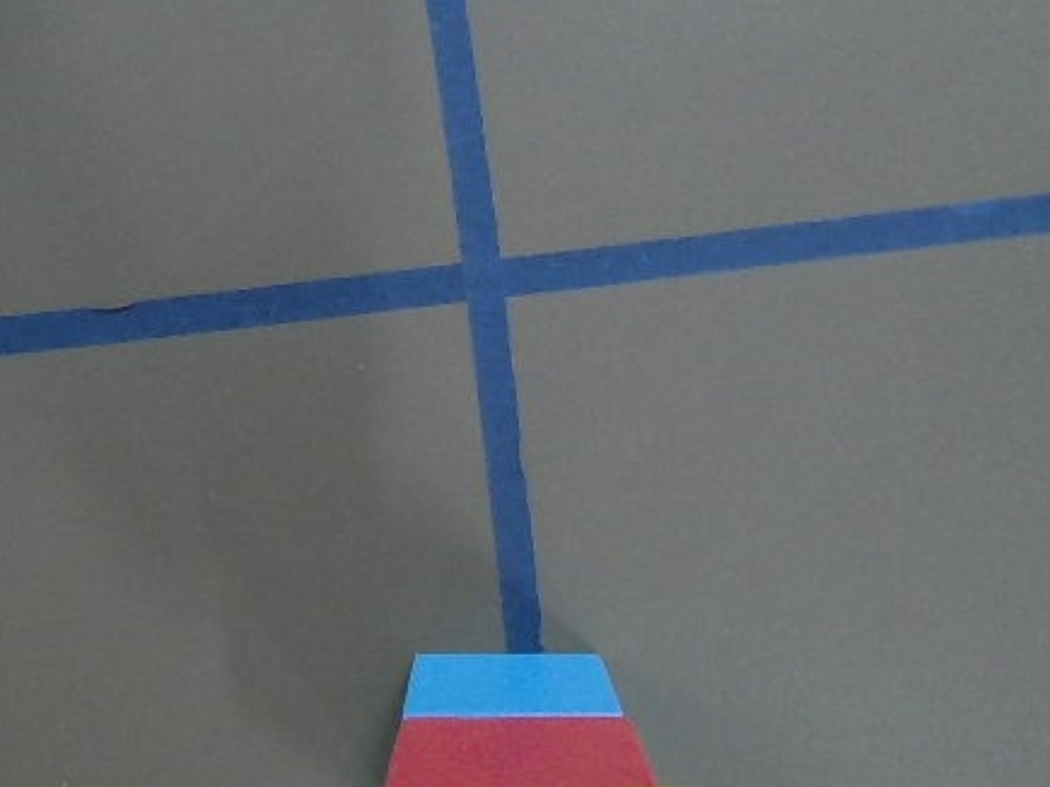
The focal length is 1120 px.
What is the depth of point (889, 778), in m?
0.294
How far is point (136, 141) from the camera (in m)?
0.288
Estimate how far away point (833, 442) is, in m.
0.291
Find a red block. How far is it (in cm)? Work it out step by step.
Position in the image: (447, 756)
Edges: (394, 755), (645, 755)
Apparent size = 645 - 394 = 251 px
Real size ≈ 4.9 cm
Distance from the camera = focal length * real size / apparent size = 1120 * 4.9 / 251 = 21.9 cm
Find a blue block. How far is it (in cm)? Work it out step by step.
Position in the image: (452, 684)
Edges: (408, 686), (611, 684)
Apparent size = sqrt((611 - 408)^2 + (686 - 684)^2) = 203 px
Real size ≈ 4.8 cm
Distance from the camera = focal length * real size / apparent size = 1120 * 4.8 / 203 = 26.5 cm
